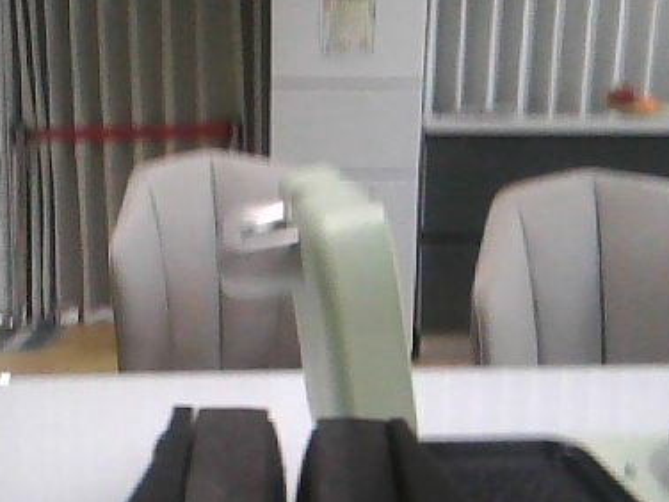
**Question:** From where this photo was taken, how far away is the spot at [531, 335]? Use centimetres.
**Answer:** Approximately 138.8 centimetres.

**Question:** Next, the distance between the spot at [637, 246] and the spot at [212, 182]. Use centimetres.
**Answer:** My estimate is 82.9 centimetres.

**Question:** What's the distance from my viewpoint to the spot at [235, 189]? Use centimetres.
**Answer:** About 178.6 centimetres from the camera.

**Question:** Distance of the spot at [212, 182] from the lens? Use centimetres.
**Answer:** Approximately 178.8 centimetres.

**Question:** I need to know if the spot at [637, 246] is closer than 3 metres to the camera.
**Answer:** yep

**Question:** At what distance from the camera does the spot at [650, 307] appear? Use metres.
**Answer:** 1.420 metres or so.

